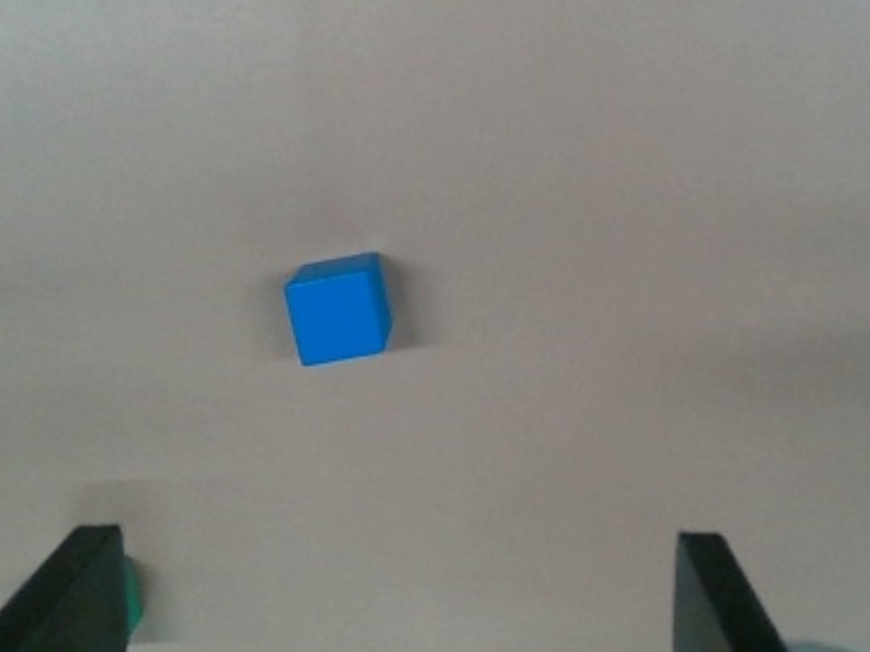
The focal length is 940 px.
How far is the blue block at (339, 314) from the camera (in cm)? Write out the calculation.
Physical span ~ 5.8 cm
Endpoints: (329, 259), (347, 357)
Span in the image = sqrt((347 - 329)**2 + (357 - 259)**2) = 100 px
Distance from the camera = focal length * physical span / span in the image = 940 * 5.8 / 100 = 54.5 cm
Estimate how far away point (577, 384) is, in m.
0.580
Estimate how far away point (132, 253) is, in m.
0.580
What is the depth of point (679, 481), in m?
0.588
